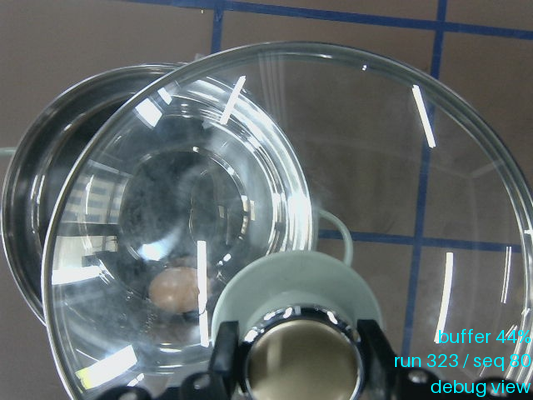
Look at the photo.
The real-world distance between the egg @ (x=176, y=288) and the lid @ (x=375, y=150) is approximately 246 mm.
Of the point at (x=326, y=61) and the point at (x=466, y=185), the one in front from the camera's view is the point at (x=326, y=61).
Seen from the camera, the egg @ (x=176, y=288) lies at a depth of 283 mm.
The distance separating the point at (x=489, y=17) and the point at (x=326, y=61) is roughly 339 mm.
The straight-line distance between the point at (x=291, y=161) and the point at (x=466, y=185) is 252 mm.
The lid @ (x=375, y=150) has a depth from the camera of 405 mm.
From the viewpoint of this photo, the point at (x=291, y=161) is 286 mm away.
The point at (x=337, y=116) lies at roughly 348 mm from the camera.
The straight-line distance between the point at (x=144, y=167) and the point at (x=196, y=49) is 224 mm.
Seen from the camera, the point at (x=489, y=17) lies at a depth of 420 mm.
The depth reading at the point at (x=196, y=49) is 416 mm.
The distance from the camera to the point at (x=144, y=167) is 242 mm.
